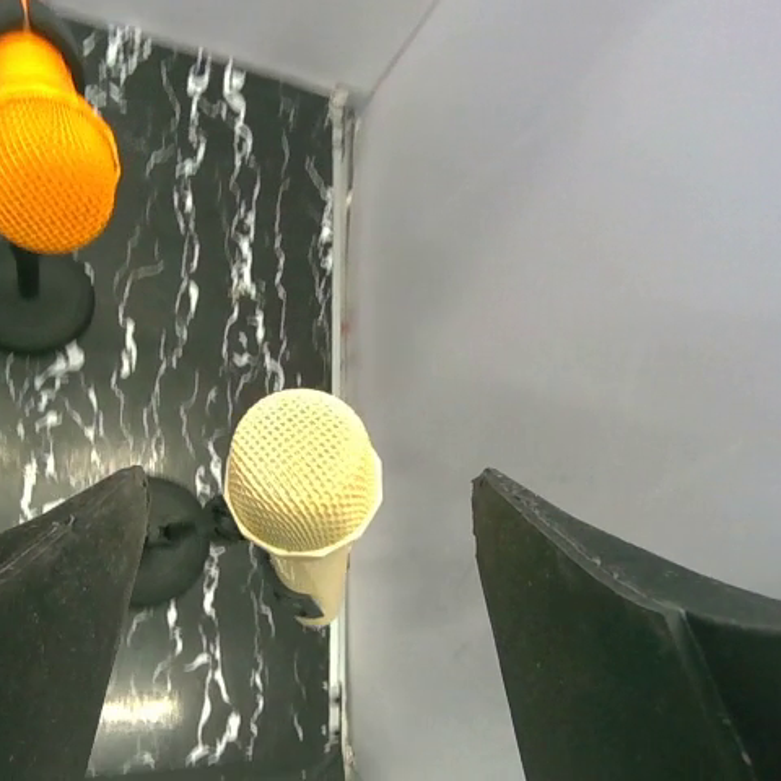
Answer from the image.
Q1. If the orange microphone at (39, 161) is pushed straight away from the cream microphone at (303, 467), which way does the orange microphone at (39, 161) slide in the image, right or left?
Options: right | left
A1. left

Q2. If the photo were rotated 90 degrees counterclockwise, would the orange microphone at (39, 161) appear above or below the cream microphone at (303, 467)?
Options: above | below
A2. below

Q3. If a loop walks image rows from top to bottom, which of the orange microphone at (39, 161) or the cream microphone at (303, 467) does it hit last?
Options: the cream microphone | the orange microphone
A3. the cream microphone

